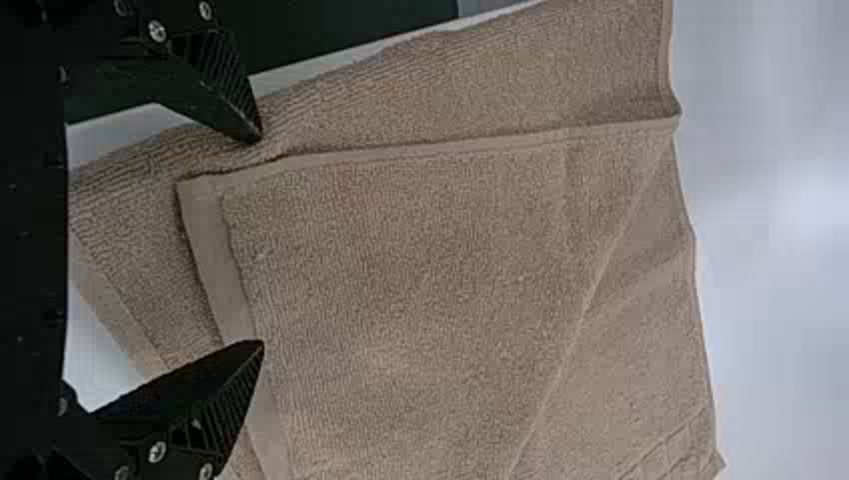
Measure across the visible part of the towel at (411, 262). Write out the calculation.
Real size: about 37.2 cm
Opposite edges: (87, 298), (692, 232)
Apparent size = sqrt((692 - 87)^2 + (298 - 232)^2) = 609 px
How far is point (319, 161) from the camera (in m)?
0.207
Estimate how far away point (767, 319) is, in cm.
39.8
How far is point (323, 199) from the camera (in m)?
0.210
